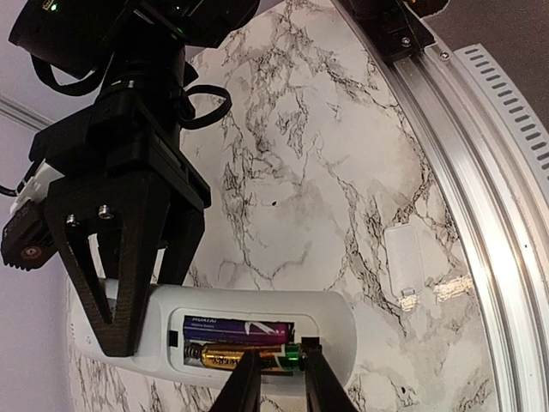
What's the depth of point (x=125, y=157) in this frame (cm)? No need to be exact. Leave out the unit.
10
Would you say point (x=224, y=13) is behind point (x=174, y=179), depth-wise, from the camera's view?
yes
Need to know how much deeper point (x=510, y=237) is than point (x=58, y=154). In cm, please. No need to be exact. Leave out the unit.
9
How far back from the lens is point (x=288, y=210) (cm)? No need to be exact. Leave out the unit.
29
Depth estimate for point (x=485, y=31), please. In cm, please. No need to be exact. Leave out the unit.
23
